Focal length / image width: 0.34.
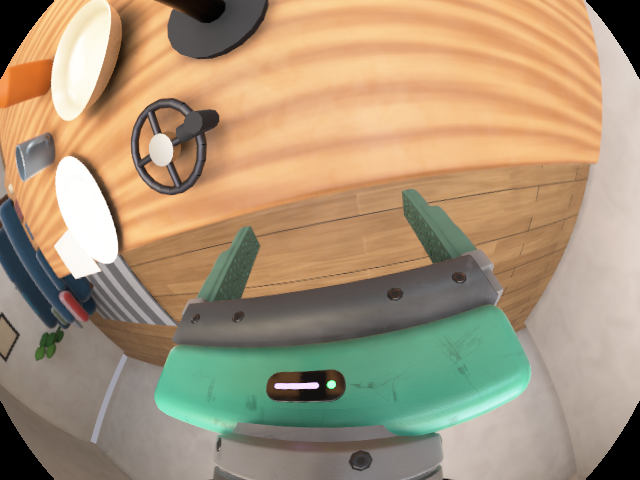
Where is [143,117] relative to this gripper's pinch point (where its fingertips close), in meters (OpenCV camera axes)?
(-0.209, -0.127, 0.009)

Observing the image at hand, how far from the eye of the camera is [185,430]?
6.542 ft

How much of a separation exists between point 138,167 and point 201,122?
160 millimetres

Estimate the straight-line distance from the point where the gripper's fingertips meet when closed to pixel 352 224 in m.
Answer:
1.01

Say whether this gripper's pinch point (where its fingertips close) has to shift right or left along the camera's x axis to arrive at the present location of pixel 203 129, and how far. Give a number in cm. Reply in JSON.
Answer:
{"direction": "left", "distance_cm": 9.5}

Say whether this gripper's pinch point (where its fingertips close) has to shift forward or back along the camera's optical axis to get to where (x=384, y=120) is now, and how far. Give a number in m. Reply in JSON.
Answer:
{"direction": "forward", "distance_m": 0.055}

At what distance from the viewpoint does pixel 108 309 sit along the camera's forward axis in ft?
6.37

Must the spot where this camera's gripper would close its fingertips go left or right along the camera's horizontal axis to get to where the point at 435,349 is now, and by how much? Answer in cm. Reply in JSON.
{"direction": "right", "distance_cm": 2.2}

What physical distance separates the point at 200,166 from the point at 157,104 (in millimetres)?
95

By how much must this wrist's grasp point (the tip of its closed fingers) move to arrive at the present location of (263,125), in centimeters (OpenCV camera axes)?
(-6.8, -11.3, 6.0)

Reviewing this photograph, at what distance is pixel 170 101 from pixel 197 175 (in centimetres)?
9.3

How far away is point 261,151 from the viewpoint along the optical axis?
0.754 feet

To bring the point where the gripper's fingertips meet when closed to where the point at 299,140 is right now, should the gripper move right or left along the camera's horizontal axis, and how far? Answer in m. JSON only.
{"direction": "left", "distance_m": 0.027}

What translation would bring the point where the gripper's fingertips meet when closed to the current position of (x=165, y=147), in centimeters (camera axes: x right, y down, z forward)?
(-17.7, -8.9, 3.1)

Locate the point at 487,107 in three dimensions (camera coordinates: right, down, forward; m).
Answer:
(0.214, -0.169, 0.179)

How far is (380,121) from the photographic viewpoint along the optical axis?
0.21m

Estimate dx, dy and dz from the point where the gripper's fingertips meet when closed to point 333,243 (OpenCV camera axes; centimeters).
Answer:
(7.2, 3.4, 106.9)

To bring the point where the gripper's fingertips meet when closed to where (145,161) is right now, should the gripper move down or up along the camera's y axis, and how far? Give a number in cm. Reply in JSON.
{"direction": "up", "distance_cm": 8.1}

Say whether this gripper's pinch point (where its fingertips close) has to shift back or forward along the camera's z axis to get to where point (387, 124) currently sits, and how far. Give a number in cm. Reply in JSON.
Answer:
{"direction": "forward", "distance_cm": 5.7}

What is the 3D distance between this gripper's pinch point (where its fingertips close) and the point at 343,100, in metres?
0.14
